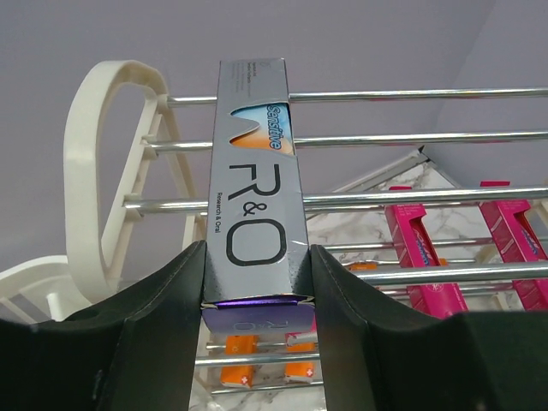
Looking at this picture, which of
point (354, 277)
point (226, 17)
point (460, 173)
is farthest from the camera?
point (460, 173)

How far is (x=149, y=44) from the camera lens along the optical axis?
317mm

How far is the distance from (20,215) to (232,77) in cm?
31.2

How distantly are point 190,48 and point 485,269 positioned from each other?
1.067 ft

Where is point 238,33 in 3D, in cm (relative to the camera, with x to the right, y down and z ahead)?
(-4.1, -18.9, 35.7)

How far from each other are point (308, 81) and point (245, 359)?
356mm

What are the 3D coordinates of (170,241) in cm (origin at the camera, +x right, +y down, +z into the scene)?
(-17.2, 5.3, 54.8)

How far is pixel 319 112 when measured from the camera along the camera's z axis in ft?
1.69

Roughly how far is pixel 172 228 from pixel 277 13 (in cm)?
33.4

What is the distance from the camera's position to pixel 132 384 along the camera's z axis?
0.07m

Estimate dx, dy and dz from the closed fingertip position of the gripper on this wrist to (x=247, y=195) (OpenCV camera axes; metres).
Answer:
(-0.007, -0.026, 0.014)

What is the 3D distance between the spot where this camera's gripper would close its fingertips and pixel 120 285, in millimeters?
86

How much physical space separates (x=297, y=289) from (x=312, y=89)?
1.309ft

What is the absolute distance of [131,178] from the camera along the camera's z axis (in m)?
0.22

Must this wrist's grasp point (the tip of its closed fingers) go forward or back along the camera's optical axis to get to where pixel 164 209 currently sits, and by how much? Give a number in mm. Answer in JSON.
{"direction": "forward", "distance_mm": 64}

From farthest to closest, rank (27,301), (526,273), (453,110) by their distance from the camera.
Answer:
(453,110) → (27,301) → (526,273)

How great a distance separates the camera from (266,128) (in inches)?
7.72

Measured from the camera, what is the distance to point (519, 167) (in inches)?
24.43

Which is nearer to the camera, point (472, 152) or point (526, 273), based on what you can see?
point (526, 273)

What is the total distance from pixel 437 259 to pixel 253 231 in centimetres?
27.5

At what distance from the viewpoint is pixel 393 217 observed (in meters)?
0.38

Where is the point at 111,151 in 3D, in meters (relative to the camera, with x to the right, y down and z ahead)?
(-0.188, -0.066, 0.380)

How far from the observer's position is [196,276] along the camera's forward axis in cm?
10.7

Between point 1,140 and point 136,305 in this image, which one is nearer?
point 136,305

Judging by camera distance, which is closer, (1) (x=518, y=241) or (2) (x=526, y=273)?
(2) (x=526, y=273)

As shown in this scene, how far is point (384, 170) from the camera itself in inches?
28.82

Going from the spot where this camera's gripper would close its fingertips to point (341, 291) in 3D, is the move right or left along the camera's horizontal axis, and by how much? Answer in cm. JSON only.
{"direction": "right", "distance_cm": 2.4}
